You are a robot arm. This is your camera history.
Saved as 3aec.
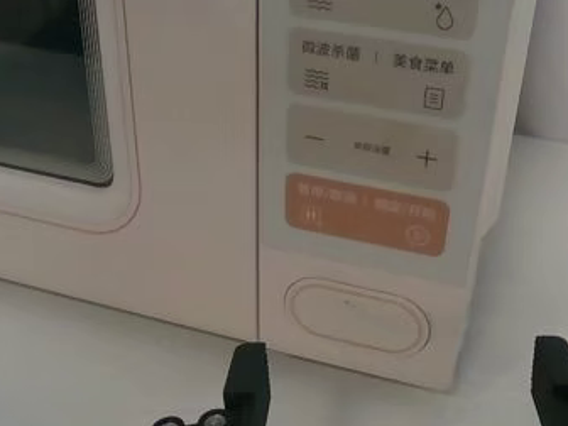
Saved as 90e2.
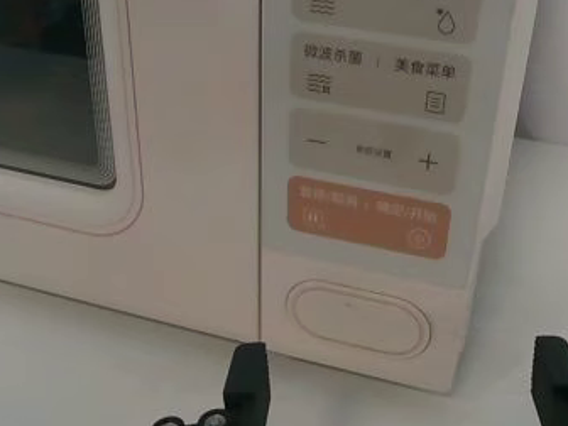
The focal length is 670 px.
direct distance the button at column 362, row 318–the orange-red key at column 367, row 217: 5 centimeters.
